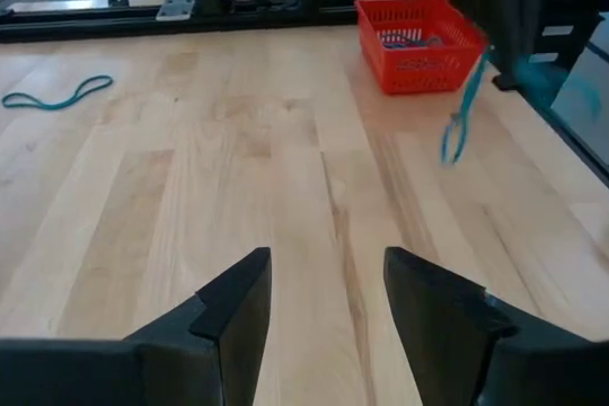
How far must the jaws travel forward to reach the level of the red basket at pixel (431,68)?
0.31 metres

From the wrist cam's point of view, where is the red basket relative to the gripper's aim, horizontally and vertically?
0.13 metres to the right, then 0.06 metres up

